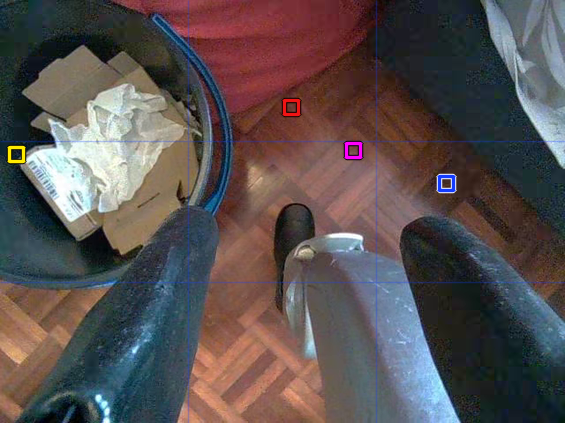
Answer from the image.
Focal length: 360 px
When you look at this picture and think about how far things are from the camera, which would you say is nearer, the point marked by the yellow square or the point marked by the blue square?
The point marked by the yellow square.
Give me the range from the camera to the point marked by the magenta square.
628 mm.
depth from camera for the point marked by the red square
624 mm.
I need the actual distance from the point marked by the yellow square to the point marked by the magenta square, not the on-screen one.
500 mm.
